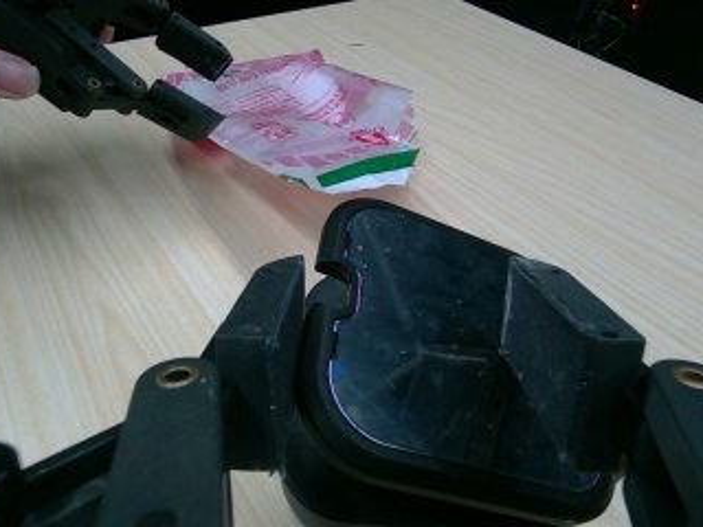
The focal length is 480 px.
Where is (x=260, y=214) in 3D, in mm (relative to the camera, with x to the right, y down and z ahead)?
(-55, -30, 291)

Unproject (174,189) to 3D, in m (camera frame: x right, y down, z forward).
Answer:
(-0.111, -0.046, 0.302)

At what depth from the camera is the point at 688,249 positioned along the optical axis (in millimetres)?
293

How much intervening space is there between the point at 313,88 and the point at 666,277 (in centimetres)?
25.1

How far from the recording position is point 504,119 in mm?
392

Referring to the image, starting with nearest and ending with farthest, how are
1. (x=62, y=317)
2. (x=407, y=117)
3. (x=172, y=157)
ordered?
(x=62, y=317)
(x=407, y=117)
(x=172, y=157)

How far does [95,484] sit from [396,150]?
229 mm

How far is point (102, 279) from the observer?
248mm

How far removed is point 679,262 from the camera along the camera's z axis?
28.4 cm

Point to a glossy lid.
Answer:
[418, 297]

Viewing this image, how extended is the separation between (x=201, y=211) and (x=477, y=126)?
228 millimetres

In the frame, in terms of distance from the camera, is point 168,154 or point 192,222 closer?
point 192,222

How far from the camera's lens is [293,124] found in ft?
0.971

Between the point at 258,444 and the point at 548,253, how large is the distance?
9.73 inches

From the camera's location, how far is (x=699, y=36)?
59.17 inches

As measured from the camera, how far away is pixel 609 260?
0.281 metres

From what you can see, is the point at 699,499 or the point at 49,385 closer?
the point at 699,499

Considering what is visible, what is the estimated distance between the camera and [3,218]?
10.82 inches
